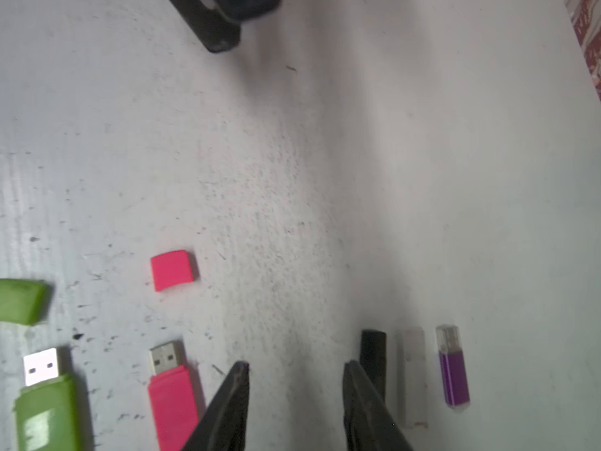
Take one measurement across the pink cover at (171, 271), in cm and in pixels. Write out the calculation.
Actual span ≈ 1.6 cm
Edge pixels: (167, 253), (174, 284)
Span in the image = √((174 - 167)² + (284 - 253)²) = 32 px
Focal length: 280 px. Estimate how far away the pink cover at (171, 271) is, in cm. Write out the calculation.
Distance = focal length · actual span / span in the image = 280 · 1.6 / 32 = 14.0 cm
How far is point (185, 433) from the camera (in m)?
0.131
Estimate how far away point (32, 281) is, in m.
0.127
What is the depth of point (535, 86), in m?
0.313
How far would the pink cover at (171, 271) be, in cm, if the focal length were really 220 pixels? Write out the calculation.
Distance = focal length · actual span / span in the image = 220 · 1.6 / 32 = 11.0 cm
